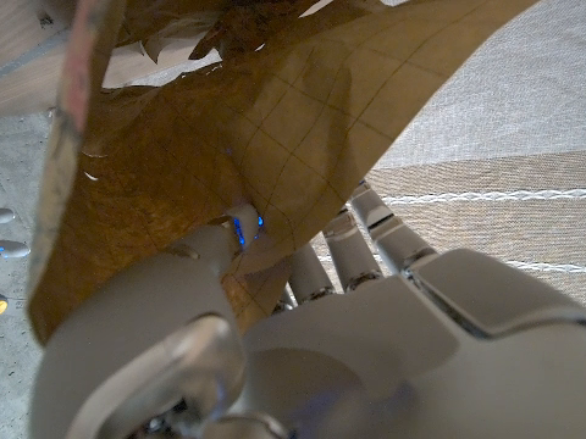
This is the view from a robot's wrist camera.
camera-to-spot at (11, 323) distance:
0.68 metres
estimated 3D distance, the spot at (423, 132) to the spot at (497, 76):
0.10 metres
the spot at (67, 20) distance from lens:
0.25 metres
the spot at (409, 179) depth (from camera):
0.46 metres
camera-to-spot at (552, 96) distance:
0.36 metres
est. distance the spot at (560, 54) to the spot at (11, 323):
1.19 metres
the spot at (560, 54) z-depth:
0.34 metres
